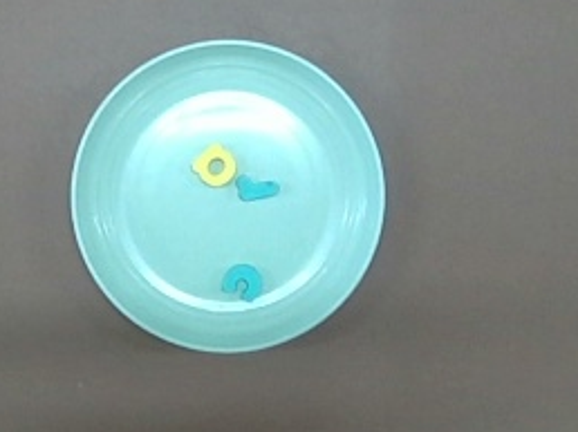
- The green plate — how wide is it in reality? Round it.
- 8 inches, roughly.
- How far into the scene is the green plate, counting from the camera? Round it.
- Somewhere near 22 inches.
